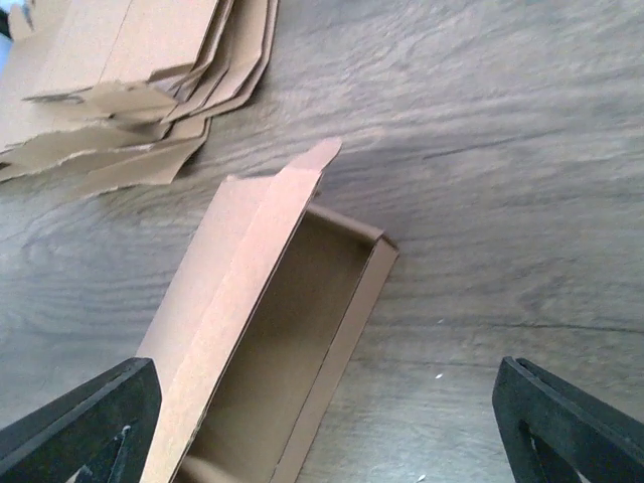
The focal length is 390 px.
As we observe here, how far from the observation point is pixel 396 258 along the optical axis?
23.4cm

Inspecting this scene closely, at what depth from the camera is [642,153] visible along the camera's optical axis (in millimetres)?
188

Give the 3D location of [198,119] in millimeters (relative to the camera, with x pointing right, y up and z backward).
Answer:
(-111, 112, -359)

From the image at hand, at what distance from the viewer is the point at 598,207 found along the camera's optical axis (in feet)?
0.625

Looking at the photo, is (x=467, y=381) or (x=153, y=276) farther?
(x=153, y=276)

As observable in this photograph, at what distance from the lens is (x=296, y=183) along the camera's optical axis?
5.86 inches

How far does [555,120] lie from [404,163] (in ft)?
0.283

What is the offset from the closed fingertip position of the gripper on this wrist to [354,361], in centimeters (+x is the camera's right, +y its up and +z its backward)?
(1.8, -3.5, -13.2)

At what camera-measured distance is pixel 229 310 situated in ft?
0.479

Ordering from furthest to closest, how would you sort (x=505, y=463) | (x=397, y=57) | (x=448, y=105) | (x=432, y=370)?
(x=397, y=57) > (x=448, y=105) > (x=432, y=370) > (x=505, y=463)

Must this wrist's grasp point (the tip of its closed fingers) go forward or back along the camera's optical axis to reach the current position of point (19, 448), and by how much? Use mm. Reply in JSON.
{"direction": "back", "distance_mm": 38}

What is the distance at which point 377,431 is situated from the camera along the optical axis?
0.686 ft

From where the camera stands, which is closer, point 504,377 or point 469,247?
point 504,377

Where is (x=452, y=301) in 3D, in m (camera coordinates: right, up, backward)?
(0.071, -0.032, -0.211)

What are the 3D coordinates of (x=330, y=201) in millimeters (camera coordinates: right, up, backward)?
(7, 27, -270)

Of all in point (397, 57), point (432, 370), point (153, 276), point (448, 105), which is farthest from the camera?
point (153, 276)

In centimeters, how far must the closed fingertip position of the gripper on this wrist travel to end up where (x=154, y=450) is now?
8.9

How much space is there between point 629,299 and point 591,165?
0.226 feet

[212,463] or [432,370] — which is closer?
[432,370]

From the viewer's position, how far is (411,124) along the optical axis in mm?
257

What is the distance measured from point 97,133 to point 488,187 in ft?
1.031

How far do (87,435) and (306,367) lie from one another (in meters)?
0.177

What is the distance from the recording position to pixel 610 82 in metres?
0.205

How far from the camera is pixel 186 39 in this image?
0.392 metres

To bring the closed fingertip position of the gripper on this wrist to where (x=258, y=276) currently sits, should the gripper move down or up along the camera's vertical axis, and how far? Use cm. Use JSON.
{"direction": "up", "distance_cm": 2.2}

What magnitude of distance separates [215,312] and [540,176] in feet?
0.587

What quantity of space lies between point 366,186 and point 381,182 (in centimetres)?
1.1
